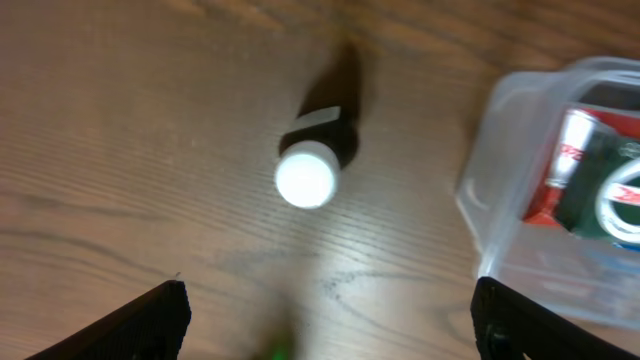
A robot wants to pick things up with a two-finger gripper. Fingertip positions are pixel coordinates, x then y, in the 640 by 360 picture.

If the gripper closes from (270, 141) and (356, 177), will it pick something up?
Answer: Yes

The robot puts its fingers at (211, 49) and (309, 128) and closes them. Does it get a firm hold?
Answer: No

